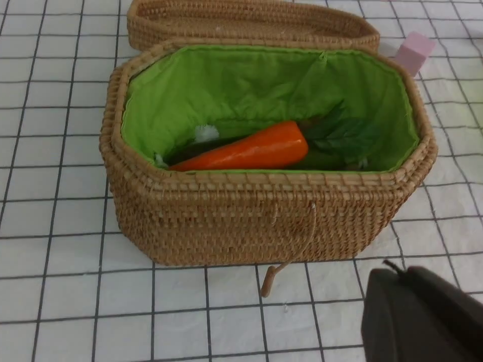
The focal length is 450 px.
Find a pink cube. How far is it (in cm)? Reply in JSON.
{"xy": [417, 47], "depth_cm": 56.5}
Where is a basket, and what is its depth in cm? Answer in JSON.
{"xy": [209, 19], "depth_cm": 58.2}
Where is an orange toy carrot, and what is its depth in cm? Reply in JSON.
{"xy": [273, 147], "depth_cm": 40.5}
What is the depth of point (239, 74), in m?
0.436
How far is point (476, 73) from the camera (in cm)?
59.6
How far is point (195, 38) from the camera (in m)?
0.412
